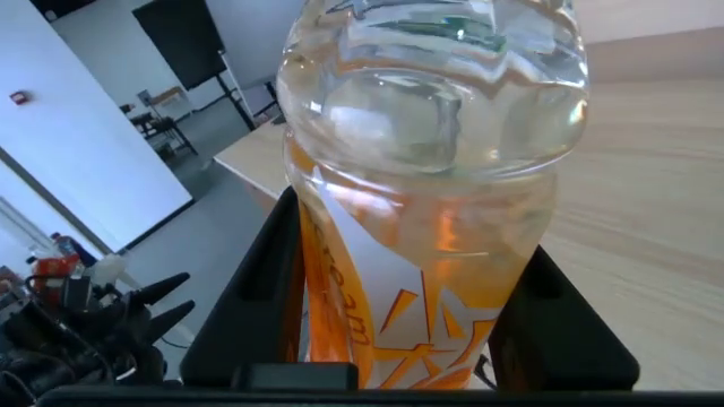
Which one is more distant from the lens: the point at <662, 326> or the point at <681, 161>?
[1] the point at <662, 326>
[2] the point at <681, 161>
2
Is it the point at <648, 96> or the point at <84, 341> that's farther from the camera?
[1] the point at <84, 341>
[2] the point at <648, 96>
1
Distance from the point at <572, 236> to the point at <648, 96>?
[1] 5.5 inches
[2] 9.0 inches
2
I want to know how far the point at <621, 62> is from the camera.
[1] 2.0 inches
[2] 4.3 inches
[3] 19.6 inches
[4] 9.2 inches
3
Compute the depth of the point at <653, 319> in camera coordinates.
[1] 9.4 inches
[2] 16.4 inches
1
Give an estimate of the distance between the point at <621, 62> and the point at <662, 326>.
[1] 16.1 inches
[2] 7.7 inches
1
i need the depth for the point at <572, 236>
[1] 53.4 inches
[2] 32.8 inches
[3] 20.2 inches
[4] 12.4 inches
4
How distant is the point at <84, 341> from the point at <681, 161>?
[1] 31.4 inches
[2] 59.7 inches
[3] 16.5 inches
1
